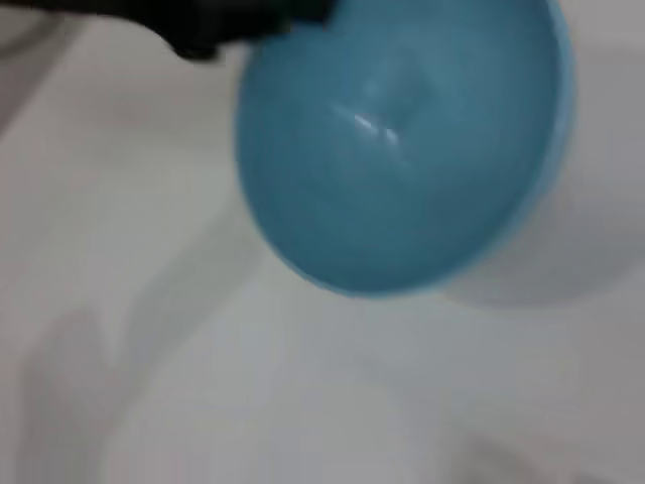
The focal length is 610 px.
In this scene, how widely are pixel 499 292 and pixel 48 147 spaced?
1.362ft

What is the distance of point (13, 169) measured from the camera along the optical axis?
544mm

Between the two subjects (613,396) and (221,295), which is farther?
(221,295)

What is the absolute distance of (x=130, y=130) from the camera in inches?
19.21

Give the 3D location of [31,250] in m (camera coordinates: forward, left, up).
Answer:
(0.482, 0.233, -0.006)

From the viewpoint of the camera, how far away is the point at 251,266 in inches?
14.88

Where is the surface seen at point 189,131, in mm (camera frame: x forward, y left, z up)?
(456, 104, 83)

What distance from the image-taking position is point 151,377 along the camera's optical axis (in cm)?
38.4

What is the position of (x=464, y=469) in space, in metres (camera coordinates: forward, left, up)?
(0.280, -0.061, -0.103)

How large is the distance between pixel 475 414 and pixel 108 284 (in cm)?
27.0

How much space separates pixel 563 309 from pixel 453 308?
52mm

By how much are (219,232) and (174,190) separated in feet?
0.20

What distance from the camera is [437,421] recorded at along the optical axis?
0.958ft

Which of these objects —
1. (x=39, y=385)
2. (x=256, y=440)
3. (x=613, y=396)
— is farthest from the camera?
(x=39, y=385)

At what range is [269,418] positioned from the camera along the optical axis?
33.6 centimetres

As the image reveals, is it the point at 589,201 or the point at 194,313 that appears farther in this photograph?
the point at 194,313

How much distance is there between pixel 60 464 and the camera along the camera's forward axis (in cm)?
39.2

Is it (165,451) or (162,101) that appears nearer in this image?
(165,451)

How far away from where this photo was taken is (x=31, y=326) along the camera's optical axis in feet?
1.46

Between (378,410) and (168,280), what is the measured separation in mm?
174

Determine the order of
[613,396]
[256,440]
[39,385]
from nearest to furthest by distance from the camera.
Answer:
[613,396] < [256,440] < [39,385]

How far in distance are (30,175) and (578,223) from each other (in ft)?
1.46

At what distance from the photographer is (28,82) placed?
0.60 meters
